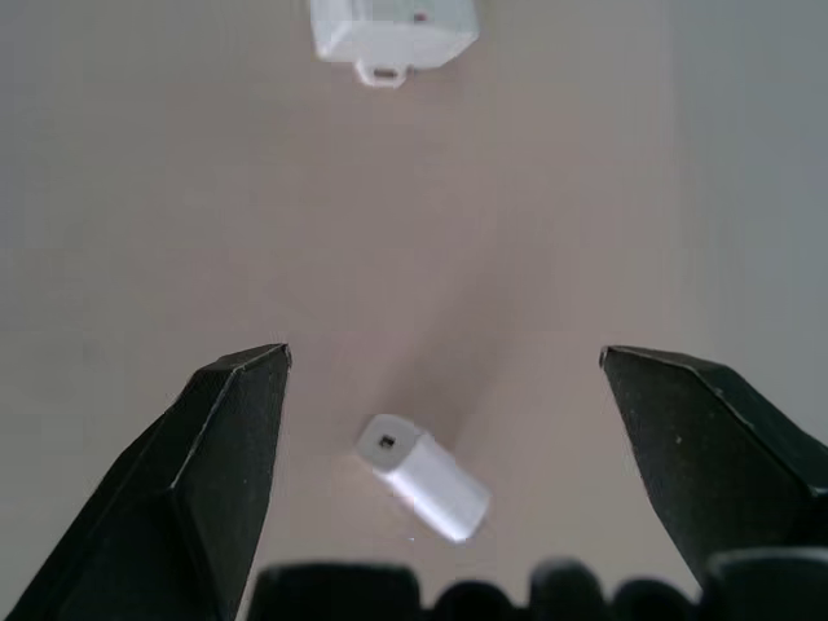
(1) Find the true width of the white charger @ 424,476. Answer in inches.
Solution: roughly 1.2 in
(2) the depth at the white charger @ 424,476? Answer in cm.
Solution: 21.1 cm, roughly.
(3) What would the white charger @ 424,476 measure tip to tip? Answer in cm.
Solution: I'd say 6.7 cm.
